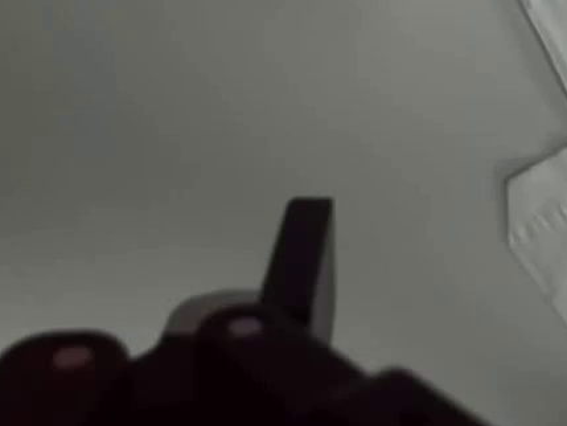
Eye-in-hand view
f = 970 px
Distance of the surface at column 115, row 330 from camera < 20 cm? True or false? False
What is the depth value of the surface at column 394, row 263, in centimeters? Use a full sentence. The depth of the surface at column 394, row 263 is 34.3 cm.
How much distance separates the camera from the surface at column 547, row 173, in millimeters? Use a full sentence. The distance from the camera to the surface at column 547, row 173 is 317 mm.
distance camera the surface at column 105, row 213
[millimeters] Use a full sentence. The distance from the camera to the surface at column 105, row 213 is 351 mm.
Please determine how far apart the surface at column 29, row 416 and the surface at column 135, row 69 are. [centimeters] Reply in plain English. Straight-line distance, the surface at column 29, row 416 to the surface at column 135, row 69: 22.9 cm.
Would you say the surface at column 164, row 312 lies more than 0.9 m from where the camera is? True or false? False
